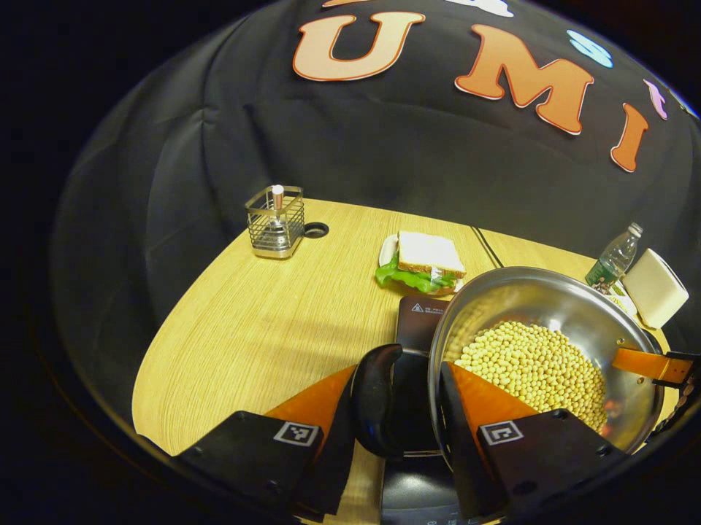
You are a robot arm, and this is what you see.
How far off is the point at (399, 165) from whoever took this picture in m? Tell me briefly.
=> Close to 0.487 m.
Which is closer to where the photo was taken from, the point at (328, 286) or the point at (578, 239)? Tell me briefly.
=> the point at (328, 286)
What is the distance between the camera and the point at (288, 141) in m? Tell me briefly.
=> Approximately 0.510 m.
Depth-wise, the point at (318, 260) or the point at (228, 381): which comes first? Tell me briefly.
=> Closer: the point at (228, 381)
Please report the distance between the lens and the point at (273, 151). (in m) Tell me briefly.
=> Estimated at 0.543 m.
